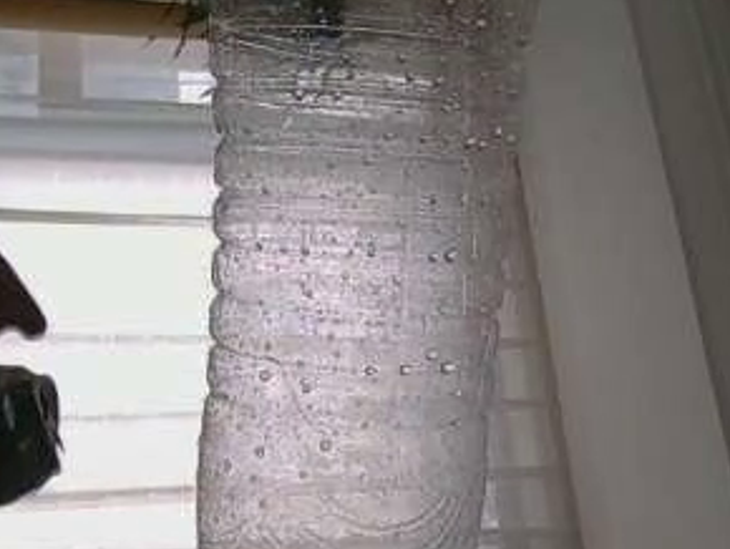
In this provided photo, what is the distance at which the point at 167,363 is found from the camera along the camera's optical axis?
2.60m

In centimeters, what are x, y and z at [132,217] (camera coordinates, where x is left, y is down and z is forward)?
(64.9, -15.5, 273.5)

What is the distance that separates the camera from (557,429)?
2858 mm

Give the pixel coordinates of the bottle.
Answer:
[353,255]

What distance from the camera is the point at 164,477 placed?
2.48 m

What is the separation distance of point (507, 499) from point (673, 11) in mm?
1308

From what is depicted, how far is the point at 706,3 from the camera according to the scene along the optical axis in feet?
7.85

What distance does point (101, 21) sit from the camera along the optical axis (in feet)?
9.33

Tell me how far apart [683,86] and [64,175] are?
1.62 metres

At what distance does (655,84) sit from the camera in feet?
7.49

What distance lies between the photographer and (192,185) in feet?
9.25

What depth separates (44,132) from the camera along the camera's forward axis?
2767 millimetres

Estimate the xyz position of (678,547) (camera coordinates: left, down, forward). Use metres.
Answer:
(-0.690, 0.602, 2.134)

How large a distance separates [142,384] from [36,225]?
0.53 metres

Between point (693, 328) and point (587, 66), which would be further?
point (587, 66)

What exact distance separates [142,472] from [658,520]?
1266mm
